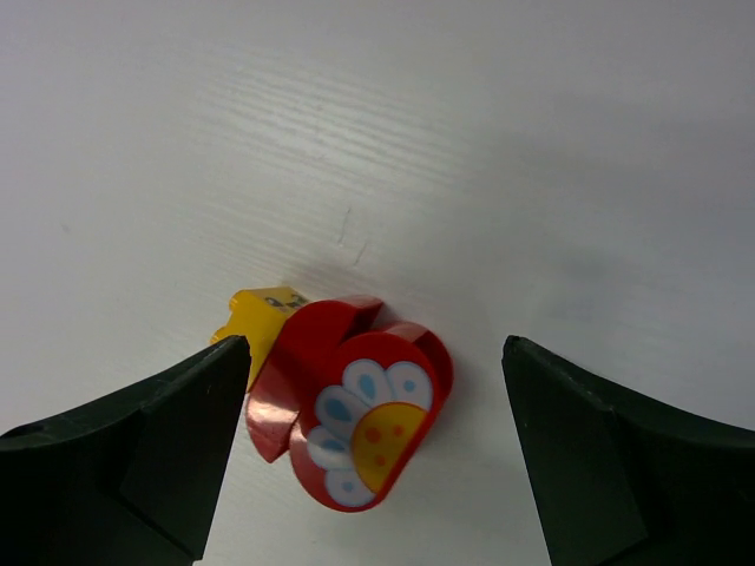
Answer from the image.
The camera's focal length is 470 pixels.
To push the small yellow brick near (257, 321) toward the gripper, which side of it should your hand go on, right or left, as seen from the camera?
Left
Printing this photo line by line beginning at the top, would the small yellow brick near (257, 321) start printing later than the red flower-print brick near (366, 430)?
No
